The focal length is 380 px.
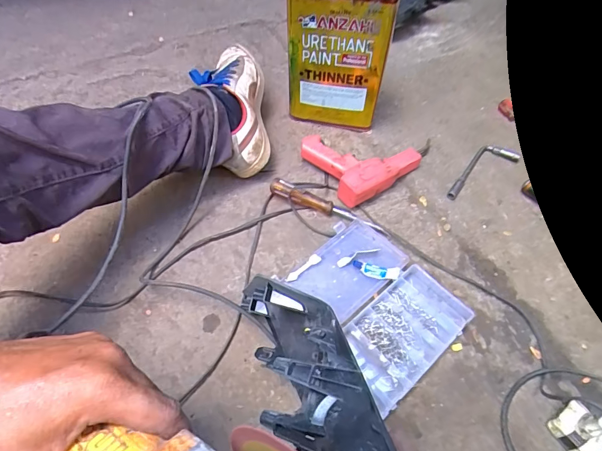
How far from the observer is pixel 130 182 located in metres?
0.51

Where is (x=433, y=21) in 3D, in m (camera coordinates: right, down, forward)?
(0.355, -0.549, 1.030)

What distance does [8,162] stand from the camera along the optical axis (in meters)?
0.39

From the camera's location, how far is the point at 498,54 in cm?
94.8

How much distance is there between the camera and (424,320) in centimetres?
53.3

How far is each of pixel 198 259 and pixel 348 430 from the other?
14.80 inches

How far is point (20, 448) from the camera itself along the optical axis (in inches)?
7.93

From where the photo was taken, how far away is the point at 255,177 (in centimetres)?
66.9

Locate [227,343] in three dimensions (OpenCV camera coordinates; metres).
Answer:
(-0.097, 0.156, 0.505)

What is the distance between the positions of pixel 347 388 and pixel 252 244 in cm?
34.0

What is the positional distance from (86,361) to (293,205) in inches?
17.10

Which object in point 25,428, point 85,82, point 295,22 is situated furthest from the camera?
point 85,82

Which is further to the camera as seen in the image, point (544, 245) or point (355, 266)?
point (544, 245)

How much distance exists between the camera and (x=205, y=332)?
51.1 centimetres

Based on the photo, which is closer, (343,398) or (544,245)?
(343,398)

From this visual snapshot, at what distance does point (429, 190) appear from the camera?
68.2 centimetres

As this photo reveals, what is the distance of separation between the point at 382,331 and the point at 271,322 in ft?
0.49

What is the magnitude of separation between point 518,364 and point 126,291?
1.791 feet

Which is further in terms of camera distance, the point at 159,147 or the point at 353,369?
the point at 159,147

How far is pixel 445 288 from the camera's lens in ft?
1.84

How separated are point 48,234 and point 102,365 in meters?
0.46

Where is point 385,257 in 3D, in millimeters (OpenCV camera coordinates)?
(127, 48, 574)

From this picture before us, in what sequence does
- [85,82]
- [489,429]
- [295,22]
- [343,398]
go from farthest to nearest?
[85,82], [295,22], [489,429], [343,398]
